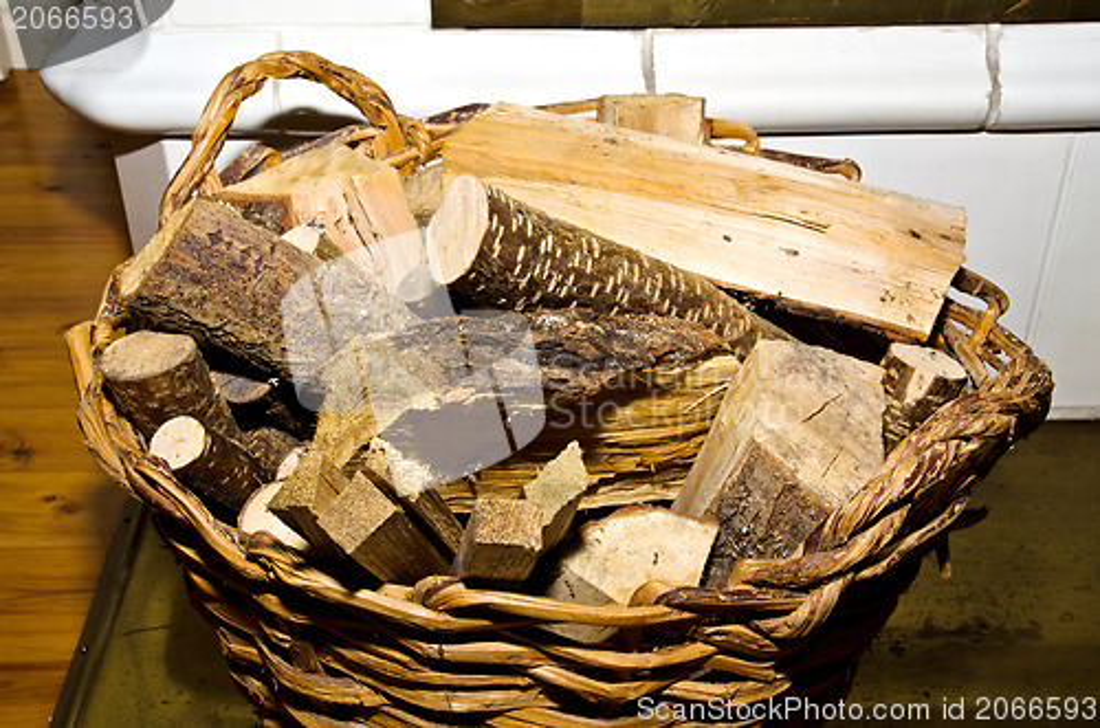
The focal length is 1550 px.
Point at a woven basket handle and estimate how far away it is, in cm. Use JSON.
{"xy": [251, 84], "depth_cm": 97.7}
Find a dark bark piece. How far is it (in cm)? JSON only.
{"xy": [564, 267], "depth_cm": 89.0}
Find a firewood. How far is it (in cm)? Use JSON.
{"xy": [724, 214], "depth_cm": 96.8}
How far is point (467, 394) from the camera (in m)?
0.837
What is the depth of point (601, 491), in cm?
94.0
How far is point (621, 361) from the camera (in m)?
0.874
